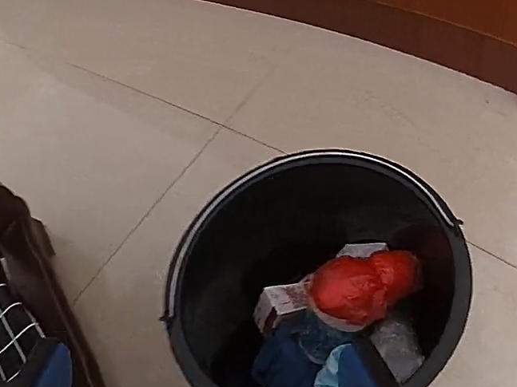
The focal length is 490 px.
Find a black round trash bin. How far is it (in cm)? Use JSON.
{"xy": [275, 224], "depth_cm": 48.2}
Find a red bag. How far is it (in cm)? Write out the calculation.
Pixel: (350, 289)
Edges: (361, 257), (369, 323)
Size in the image = sqrt((369 - 361)**2 + (323 - 257)**2) = 66 px
Actual size ~ 5.9 cm
Depth = focal length * actual size / size in the image = 490 * 5.9 / 66 = 43.8 cm
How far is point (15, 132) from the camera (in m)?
1.05
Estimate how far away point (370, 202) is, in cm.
43.8
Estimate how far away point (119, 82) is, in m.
0.99
